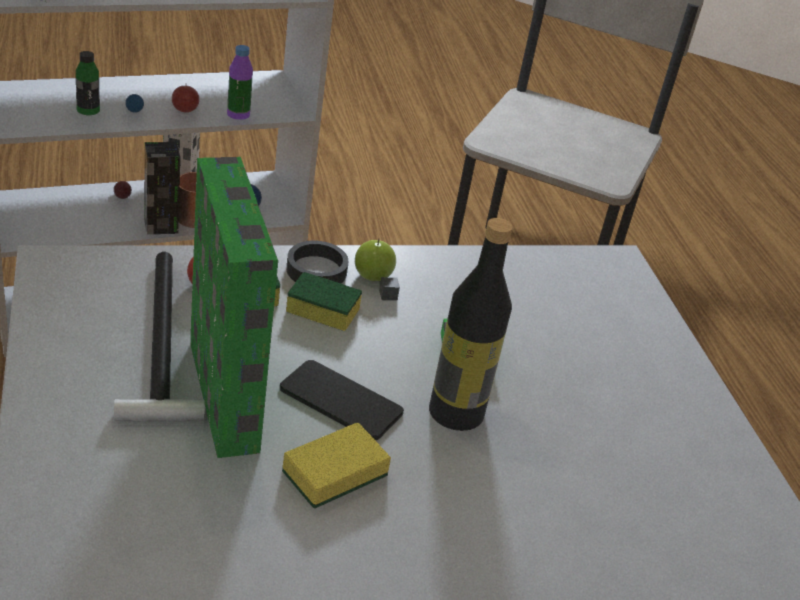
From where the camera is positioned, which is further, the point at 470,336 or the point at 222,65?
the point at 222,65

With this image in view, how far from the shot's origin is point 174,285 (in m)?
1.628

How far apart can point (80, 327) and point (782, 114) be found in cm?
345.8

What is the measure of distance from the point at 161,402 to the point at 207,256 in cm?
20.3

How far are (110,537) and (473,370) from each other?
18.90 inches

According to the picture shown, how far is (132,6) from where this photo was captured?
219.8cm

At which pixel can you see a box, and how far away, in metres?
(231, 304), 1.225 metres

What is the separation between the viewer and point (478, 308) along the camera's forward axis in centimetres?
135.3

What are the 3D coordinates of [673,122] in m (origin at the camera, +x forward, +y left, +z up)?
(4.107, -1.010, 0.656)

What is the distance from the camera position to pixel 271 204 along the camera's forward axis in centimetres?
273.3

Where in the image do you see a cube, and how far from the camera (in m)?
(389, 288), 1.660 m

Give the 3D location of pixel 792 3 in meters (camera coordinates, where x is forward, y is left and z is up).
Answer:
(4.403, -1.554, 1.174)

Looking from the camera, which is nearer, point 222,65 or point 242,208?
point 242,208

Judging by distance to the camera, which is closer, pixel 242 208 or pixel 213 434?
pixel 242 208

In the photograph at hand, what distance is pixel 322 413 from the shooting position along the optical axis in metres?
1.452

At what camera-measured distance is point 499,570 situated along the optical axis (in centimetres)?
128.8

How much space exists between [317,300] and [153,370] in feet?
0.869

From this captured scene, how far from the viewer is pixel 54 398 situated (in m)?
1.408

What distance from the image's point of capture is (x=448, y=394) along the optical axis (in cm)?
143.7
